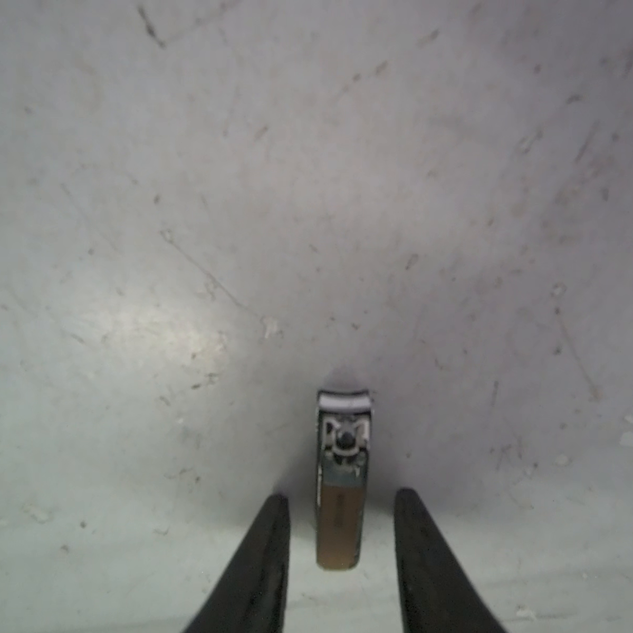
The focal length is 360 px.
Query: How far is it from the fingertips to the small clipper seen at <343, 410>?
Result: 3.3cm
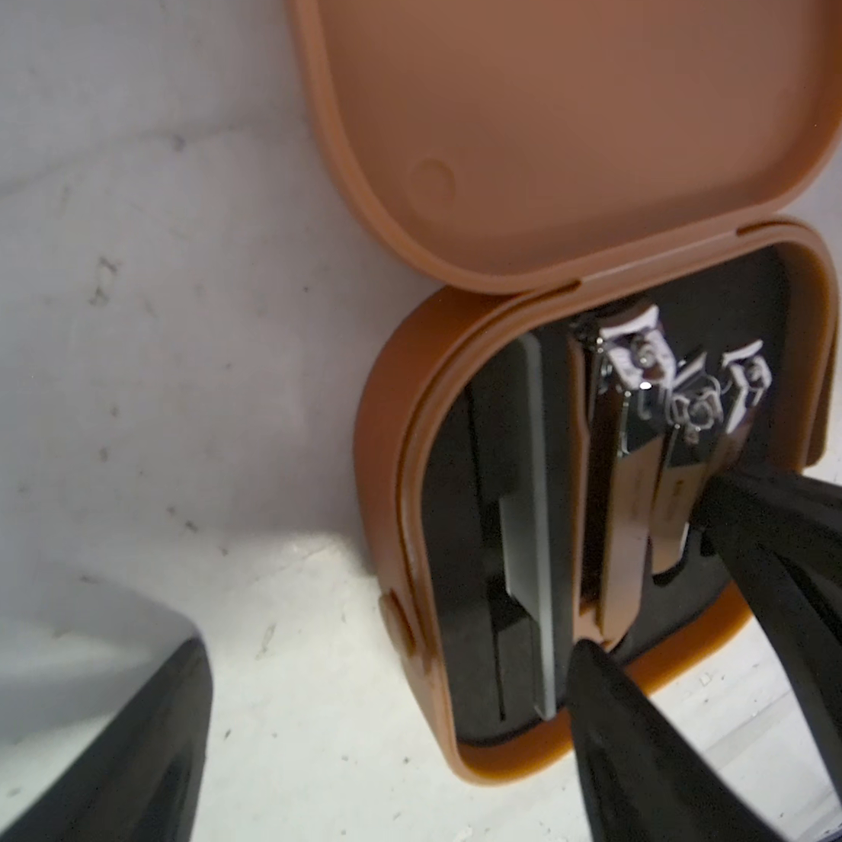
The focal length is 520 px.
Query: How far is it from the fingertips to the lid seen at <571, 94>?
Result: 9.8cm
